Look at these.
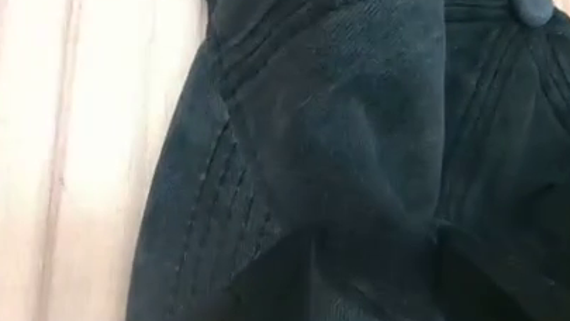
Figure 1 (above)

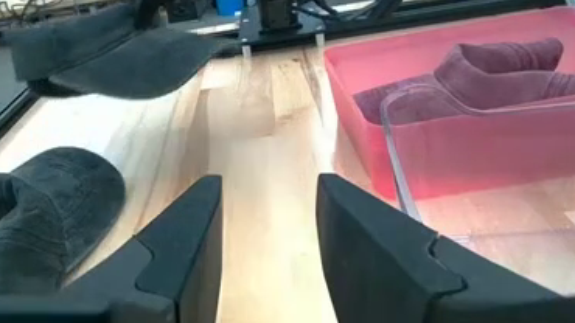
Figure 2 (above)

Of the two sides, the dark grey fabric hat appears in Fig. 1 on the right.
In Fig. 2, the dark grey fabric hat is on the left.
